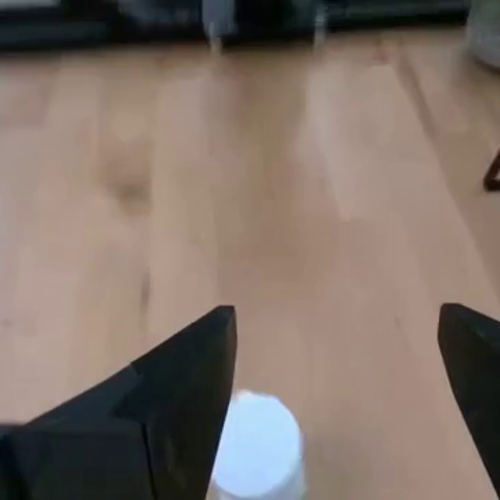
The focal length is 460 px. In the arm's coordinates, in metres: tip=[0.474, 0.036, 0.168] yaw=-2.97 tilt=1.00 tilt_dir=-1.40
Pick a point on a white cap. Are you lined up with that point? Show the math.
White cap: at (257, 470)
Going straight down, the gripper lands at: (324, 474)
Error right in the picture ≈ -0.028 m
Error up in the picture ≈ -0.014 m
Picture right, in the arm's axes = (cos(yaw), sin(yaw)) = (cos(-2.97), sin(-2.97)) = (-0.985, -0.171)
Picture up, in the arm's axes = (-sin(yaw), cos(yaw)) = (0.171, -0.985)
Move = error right * picture right + error up * picture up = -0.028 * (-0.985, -0.171) + (-0.014) * (0.171, -0.985) = (0.025, 0.019) m
Target = tip + move = (0.474, 0.036) + (0.025, 0.019) = (0.499, 0.055) m
Distance to move = sqrt(0.025^2 + 0.019^2) = 0.031 m
Lined up (within 0.02 m)? 0.031 >= 0.02, so no
